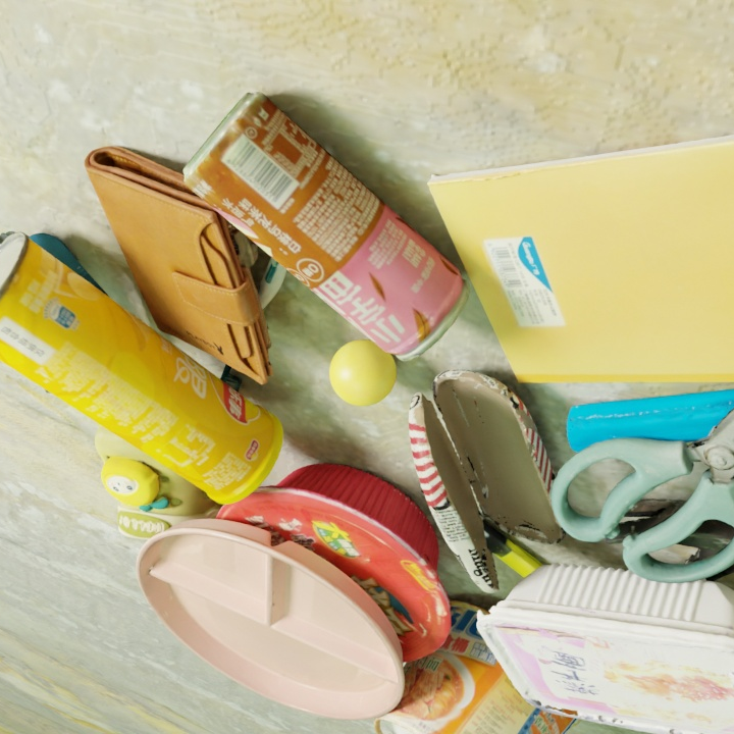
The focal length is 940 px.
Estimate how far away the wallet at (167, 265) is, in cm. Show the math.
Edge pixels: (92, 150), (264, 383)
Physical size ≈ 16.8 cm
Size in pixels = √((264 − 92)² + (383 − 150)²) = 290 px
Depth = focal length × physical size ÷ size in pixels = 940 × 16.8 ÷ 290 = 54.5 cm
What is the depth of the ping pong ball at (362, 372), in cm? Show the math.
Edge pixels: (328, 372), (397, 372)
Physical size ≈ 4.1 cm
Size in pixels = 397 − 328 = 69 px
Depth = focal length × physical size ÷ size in pixels = 940 × 4.1 ÷ 69 = 55.9 cm
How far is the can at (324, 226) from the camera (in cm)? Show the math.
Edge pixels: (214, 131), (446, 331)
Physical size ≈ 15.3 cm
Size in pixels = √((446 − 214)² + (331 − 131)²) = 306 px
Depth = focal length × physical size ÷ size in pixels = 940 × 15.3 ÷ 306 = 47.0 cm
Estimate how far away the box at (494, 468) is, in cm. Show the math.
Edge pixels: (420, 393), (494, 591)
Physical size ≈ 13.0 cm
Size in pixels = √((494 − 420)² + (591 − 393)²) = 211 px
Depth = focal length × physical size ÷ size in pixels = 940 × 13.0 ÷ 211 = 57.9 cm
